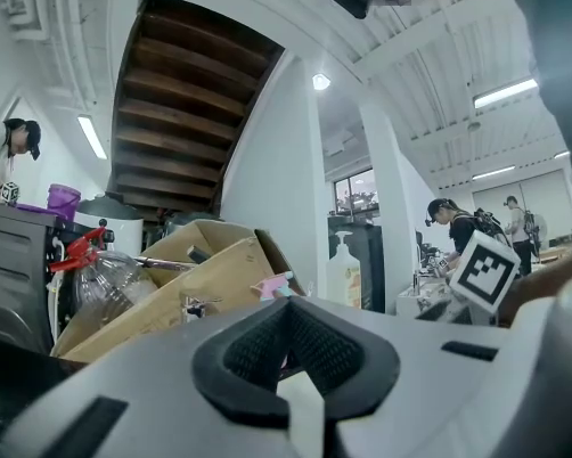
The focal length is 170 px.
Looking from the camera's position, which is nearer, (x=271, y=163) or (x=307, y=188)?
(x=307, y=188)

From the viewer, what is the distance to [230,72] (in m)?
1.111

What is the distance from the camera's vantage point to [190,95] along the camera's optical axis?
1.123 meters

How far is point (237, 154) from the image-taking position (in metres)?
1.911

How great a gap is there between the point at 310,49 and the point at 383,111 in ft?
3.122

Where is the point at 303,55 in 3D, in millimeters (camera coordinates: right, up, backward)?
(150, 1425, -1000)

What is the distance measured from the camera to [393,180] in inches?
51.34

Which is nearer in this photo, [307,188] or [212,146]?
[307,188]

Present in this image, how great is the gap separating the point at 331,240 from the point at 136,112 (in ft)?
6.404

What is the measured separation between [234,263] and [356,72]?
188.5 cm

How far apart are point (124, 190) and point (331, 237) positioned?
7.729 ft

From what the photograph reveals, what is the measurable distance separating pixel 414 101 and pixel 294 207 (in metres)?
2.287

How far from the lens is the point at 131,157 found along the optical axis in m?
1.357

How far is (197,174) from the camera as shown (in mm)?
1794

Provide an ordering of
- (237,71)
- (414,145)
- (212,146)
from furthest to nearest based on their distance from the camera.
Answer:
1. (414,145)
2. (212,146)
3. (237,71)

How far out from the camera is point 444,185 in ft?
13.429

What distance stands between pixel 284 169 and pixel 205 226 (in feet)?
2.252

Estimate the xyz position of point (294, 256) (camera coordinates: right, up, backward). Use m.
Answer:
(0.049, -0.163, -0.997)

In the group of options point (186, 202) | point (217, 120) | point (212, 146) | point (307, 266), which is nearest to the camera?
point (307, 266)

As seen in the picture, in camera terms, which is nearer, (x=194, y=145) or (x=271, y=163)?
(x=271, y=163)

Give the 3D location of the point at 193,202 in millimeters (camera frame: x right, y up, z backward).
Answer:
(-1269, 345, -2160)

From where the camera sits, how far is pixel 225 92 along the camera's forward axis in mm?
1278

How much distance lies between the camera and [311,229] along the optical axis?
0.896 m
